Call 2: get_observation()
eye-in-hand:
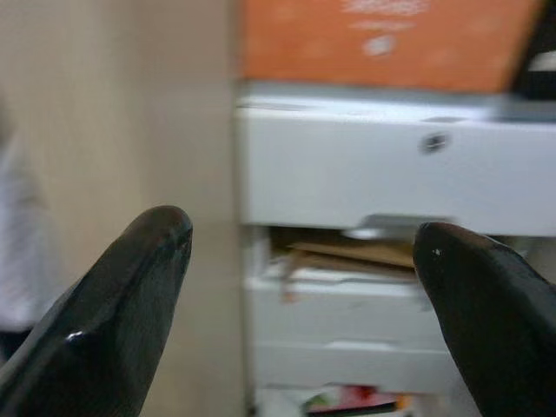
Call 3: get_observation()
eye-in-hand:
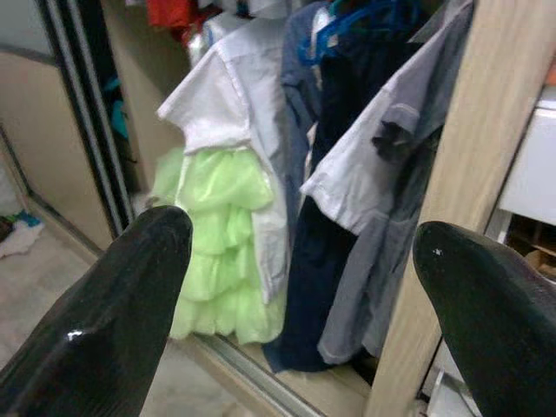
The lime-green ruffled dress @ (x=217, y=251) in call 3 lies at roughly 24.7 inches from the camera.
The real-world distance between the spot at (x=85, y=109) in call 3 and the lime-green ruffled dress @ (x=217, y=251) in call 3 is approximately 17.5 inches.
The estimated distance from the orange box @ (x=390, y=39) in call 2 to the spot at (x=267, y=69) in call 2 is 4.9 inches.
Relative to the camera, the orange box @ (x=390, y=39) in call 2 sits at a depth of 13.3 inches.
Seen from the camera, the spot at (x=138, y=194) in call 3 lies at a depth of 36.6 inches.
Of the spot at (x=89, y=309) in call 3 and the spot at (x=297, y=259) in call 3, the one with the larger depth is the spot at (x=297, y=259) in call 3.
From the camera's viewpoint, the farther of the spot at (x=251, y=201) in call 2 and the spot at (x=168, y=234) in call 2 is the spot at (x=251, y=201) in call 2.
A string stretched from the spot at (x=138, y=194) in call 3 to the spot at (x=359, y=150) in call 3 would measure 26.8 inches.
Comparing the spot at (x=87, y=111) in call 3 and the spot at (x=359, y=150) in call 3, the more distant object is the spot at (x=87, y=111) in call 3.
